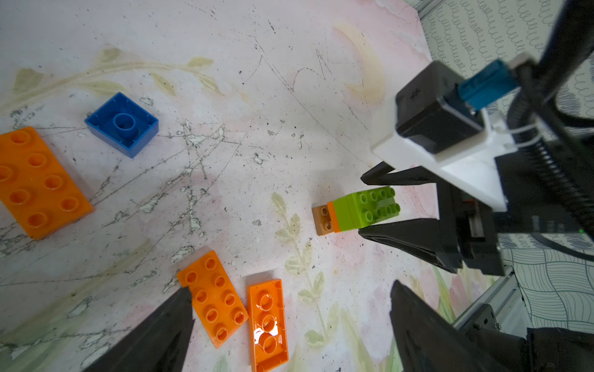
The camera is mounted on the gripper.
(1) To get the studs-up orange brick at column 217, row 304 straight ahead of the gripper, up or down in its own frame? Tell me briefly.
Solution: Shift down.
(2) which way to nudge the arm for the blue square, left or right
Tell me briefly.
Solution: Left, that's it.
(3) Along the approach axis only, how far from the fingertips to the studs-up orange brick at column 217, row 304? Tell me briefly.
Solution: Something like 0.047 m.
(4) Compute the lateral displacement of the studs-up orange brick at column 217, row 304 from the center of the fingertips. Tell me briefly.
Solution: Probably 0.061 m to the left.
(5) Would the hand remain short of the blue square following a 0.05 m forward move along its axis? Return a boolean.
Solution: true
